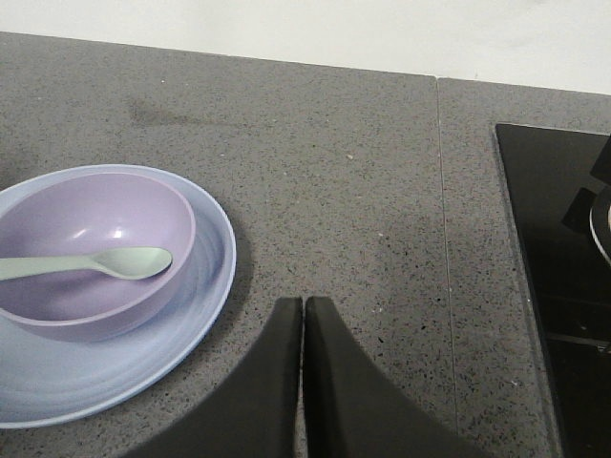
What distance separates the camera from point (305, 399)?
0.110m

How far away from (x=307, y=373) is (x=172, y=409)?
219mm

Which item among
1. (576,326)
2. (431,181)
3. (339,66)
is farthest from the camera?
(339,66)

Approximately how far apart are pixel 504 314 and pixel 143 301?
0.820 ft

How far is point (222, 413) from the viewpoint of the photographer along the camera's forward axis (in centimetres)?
6.9

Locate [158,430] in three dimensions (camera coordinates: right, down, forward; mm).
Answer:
(-85, 127, 278)

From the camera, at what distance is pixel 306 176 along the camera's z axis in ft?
1.489

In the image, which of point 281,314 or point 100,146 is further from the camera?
point 100,146

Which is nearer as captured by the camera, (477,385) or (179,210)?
(477,385)

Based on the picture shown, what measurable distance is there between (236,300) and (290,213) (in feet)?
0.331

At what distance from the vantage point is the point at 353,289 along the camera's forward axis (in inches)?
14.05

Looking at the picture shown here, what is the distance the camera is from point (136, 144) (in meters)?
0.485

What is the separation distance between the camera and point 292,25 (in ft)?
1.941

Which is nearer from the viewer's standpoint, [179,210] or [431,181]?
[179,210]

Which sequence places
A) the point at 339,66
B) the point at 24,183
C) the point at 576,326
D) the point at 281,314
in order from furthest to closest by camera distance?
the point at 339,66 > the point at 24,183 > the point at 576,326 > the point at 281,314

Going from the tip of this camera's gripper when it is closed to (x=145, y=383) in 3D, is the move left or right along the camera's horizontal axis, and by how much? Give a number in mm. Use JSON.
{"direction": "left", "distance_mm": 92}

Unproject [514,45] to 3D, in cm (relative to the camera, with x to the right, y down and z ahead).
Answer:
(24.7, -20.1, 56.5)

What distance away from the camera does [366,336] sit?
12.92 inches

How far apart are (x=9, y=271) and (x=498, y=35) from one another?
0.547 meters

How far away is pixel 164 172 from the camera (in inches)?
15.88

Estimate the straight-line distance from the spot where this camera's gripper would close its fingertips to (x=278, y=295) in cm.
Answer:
23.3

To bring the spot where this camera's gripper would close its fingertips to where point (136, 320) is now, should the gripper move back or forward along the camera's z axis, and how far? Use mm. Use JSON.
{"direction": "forward", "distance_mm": 169}

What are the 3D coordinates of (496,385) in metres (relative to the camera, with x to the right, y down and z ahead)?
(0.123, 0.110, 0.306)

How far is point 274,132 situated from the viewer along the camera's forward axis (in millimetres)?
507

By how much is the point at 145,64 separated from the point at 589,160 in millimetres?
531

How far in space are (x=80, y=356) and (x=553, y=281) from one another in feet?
1.114

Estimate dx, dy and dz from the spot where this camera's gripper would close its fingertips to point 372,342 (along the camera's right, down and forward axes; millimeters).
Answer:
(46, 58, 204)
